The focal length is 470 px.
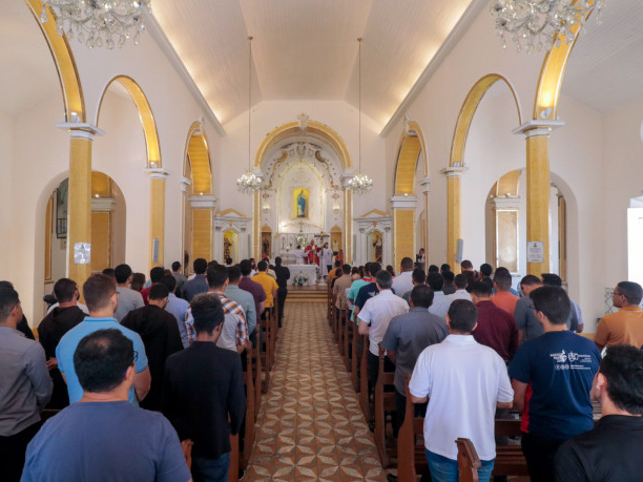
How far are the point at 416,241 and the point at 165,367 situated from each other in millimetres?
16390

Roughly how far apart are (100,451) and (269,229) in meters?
20.0

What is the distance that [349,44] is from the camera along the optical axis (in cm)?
1383

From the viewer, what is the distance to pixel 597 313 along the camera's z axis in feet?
34.1

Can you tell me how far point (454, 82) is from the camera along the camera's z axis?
34.2ft

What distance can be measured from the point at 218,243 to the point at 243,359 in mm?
12937

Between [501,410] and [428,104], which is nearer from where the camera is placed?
[501,410]

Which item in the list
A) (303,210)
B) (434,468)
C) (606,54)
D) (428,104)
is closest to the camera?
(434,468)

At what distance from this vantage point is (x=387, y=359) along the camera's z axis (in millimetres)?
4716

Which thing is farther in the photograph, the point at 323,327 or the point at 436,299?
the point at 323,327

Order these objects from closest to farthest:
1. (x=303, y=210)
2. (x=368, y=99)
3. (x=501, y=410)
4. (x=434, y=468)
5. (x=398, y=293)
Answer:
(x=434, y=468), (x=501, y=410), (x=398, y=293), (x=368, y=99), (x=303, y=210)

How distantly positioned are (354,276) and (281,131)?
1141 centimetres

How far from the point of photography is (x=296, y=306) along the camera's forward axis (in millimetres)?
15494

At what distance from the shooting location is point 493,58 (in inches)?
335

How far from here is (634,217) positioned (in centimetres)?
968

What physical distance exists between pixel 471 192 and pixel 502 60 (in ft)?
13.6

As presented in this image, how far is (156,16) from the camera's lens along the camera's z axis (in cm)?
964

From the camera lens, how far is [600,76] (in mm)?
9308

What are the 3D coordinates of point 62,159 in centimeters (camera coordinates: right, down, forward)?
(-571, -180, 1010)

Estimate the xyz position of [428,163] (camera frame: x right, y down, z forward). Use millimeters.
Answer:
(2761, -2027, 12544)

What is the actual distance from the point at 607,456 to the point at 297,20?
40.7 feet

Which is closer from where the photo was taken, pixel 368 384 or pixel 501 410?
pixel 501 410

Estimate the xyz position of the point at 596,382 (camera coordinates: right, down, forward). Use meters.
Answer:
(1.02, 0.53, 1.83)
